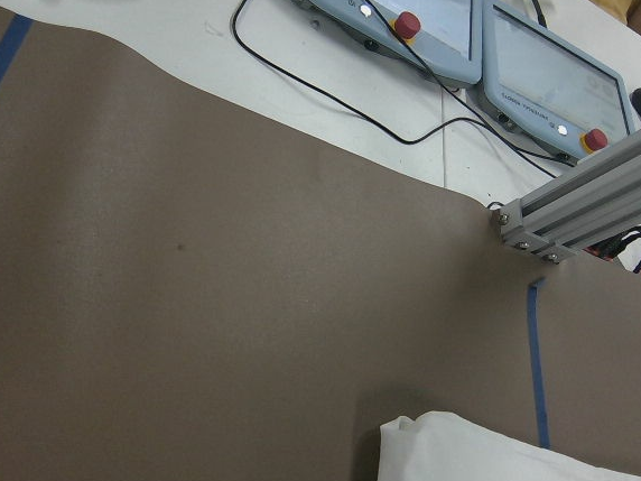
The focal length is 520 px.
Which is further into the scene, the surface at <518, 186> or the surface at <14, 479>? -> The surface at <518, 186>
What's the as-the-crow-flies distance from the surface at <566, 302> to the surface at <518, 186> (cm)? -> Approximately 24.2 centimetres
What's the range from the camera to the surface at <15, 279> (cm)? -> Approximately 24.6 centimetres
